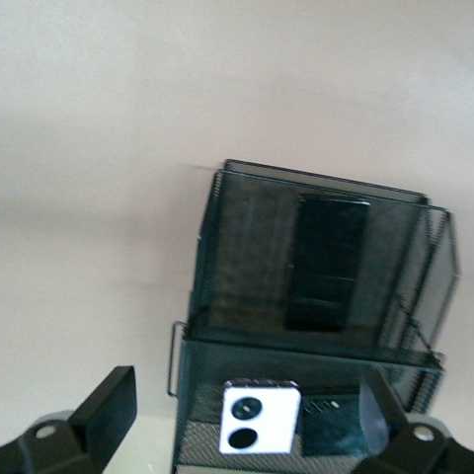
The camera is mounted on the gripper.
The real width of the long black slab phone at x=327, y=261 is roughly 0.09 meters.
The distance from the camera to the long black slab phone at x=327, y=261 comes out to 0.48 meters.
